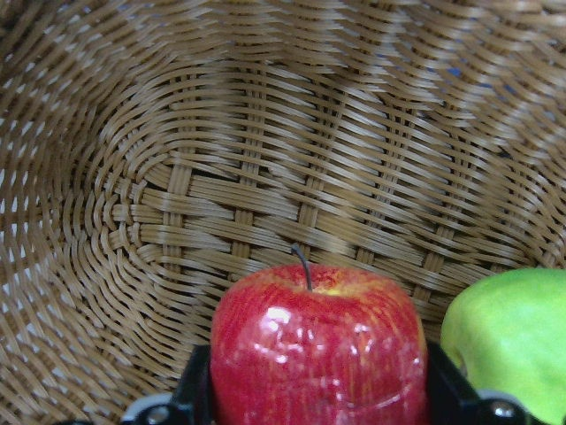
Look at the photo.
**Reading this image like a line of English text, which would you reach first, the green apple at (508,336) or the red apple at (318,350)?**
the red apple

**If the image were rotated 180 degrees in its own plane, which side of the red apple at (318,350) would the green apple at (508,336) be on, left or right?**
left

